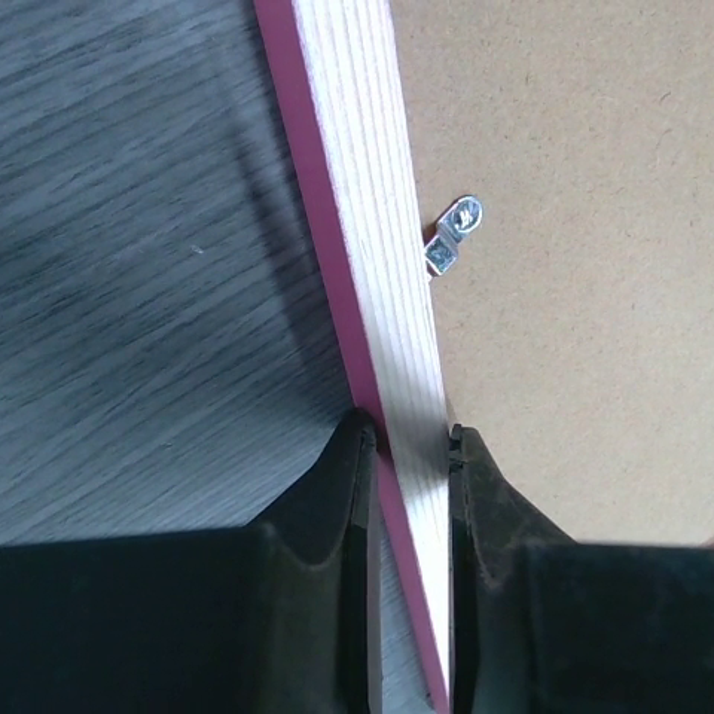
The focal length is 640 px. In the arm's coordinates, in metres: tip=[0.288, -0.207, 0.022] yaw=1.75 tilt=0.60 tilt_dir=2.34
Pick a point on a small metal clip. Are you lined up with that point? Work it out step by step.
Small metal clip: pixel (454, 235)
Where the gripper would land if lowered straight down: (397, 411)
Error right in the image ≈ 0.014 m
Error up in the image ≈ 0.043 m
Image right, in the arm's axes = (cos(yaw), sin(yaw)) = (cos(1.75), sin(1.75)) = (-0.178, 0.984)
Image up, in the arm's axes = (-sin(yaw), cos(yaw)) = (-0.984, -0.178)
Move = error right * image right + error up * image up = 0.014 * (-0.178, 0.984) + 0.043 * (-0.984, -0.178) = (-0.045, 0.006) m
Goal = tip + move = (0.288, -0.207) + (-0.045, 0.006) = (0.243, -0.201) m
Distance to move = sqrt((-0.045)^2 + 0.006^2) = 0.045 m
Lined up (within 0.02 m)? 0.045 >= 0.02, so no
